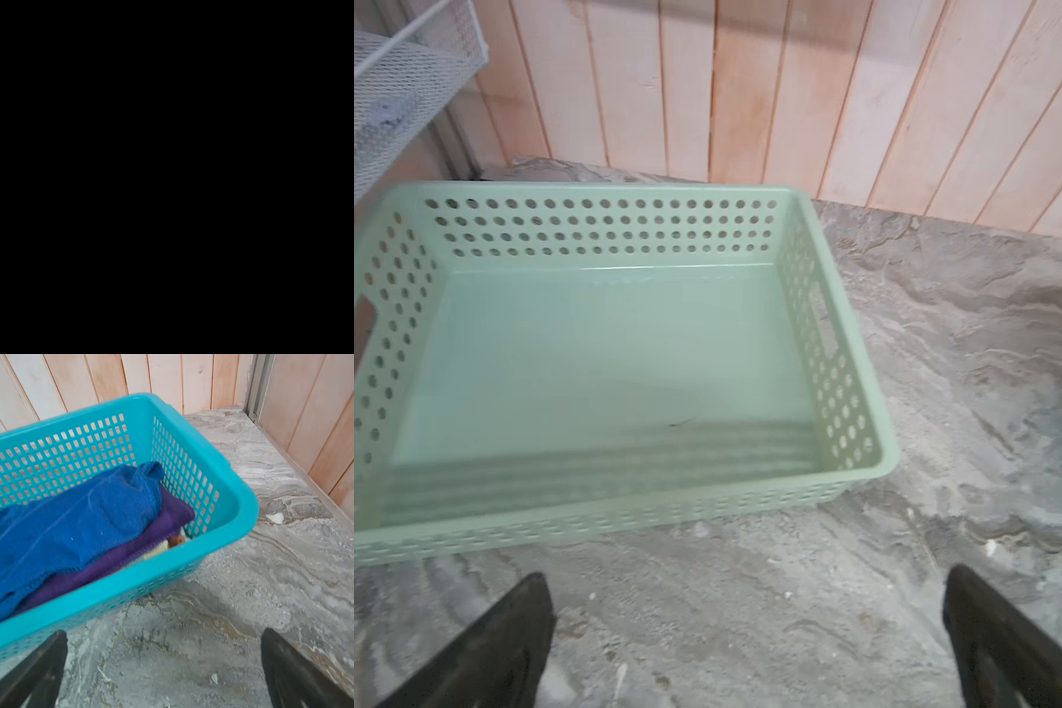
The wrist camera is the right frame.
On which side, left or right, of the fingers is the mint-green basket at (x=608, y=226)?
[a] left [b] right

a

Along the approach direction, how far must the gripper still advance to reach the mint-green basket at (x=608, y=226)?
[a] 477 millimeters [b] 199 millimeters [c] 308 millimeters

c

